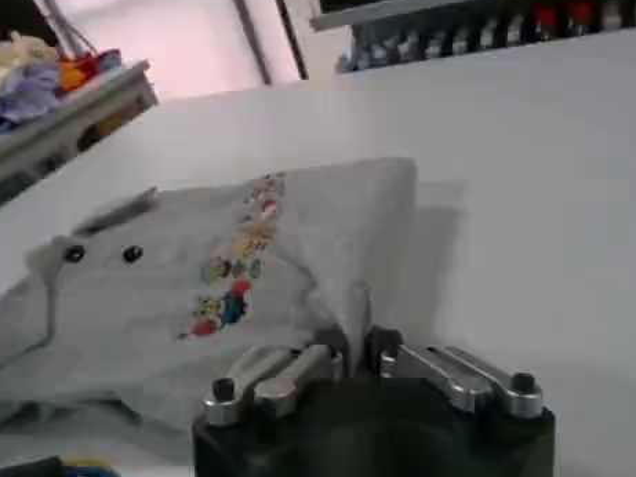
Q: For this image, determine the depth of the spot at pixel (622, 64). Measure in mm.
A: 372 millimetres.
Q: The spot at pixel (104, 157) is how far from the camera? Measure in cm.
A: 63.4 centimetres.
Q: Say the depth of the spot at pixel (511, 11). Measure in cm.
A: 126.3 centimetres.
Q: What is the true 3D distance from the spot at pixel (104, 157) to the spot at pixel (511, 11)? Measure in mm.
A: 1176 millimetres.
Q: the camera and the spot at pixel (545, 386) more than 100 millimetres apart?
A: Yes.
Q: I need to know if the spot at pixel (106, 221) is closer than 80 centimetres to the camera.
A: Yes.
